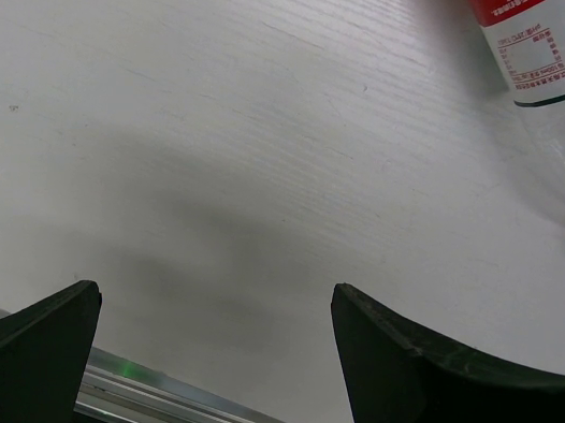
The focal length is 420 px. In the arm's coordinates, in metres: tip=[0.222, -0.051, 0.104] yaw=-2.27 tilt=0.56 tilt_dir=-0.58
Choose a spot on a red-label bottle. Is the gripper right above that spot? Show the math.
Red-label bottle: pixel (527, 37)
Going straight down, the gripper lands at: (233, 220)
Error right in the image ~ 0.113 m
Error up in the image ~ 0.087 m
Image right, in the arm's axes = (cos(yaw), sin(yaw)) = (cos(-2.27), sin(-2.27)) = (-0.644, -0.765)
Image up, in the arm's axes = (-sin(yaw), cos(yaw)) = (0.765, -0.644)
Move = error right * image right + error up * image up = 0.113 * (-0.644, -0.765) + 0.087 * (0.765, -0.644) = (-0.006, -0.142) m
Target = tip + move = (0.222, -0.051) + (-0.006, -0.142) = (0.216, -0.193) m
Length of the move = sqrt((-0.006)**2 + (-0.142)**2) = 0.142 m
Lined up (within 0.02 m)? 0.142 >= 0.02, so no
